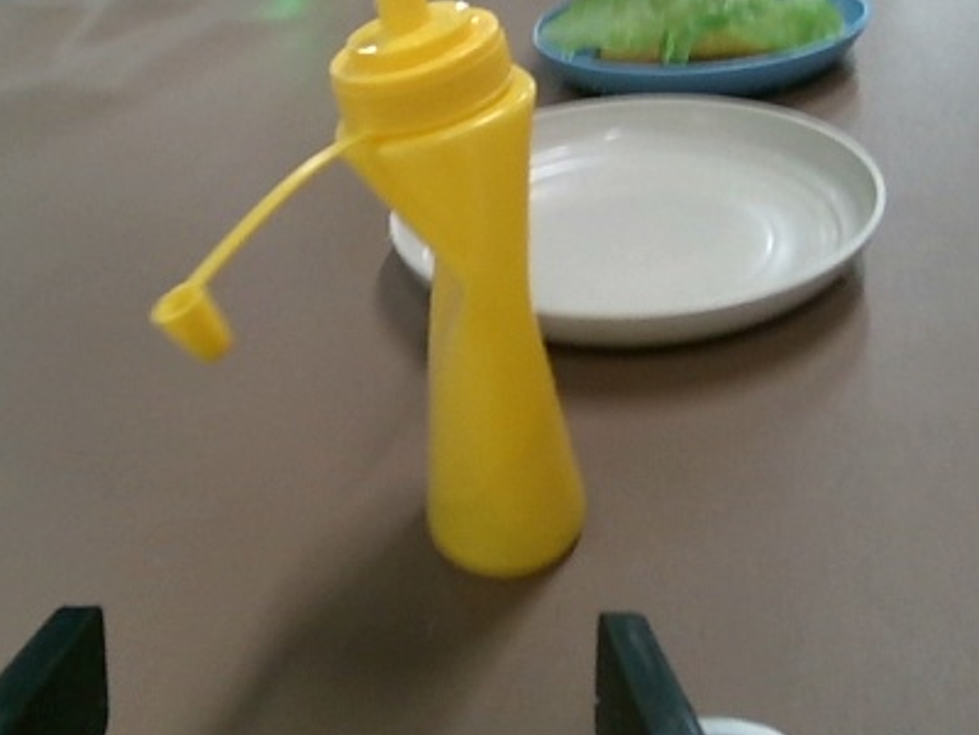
Prompt: What lateral offset separates the yellow mustard bottle near column 433, row 96 from the gripper's fingertips in millimeters?
Response: 14 mm right

Prompt: Report the distance the yellow mustard bottle near column 433, row 96 lies ahead of the fingertips along the gripper's heading.
[A] 29 mm
[B] 50 mm
Response: B

Prompt: how much up/down does the arm need to go, in the gripper's frame, to face the yellow mustard bottle near column 433, row 96 straight on
[A] 98 mm down
[B] 98 mm up
Response: B

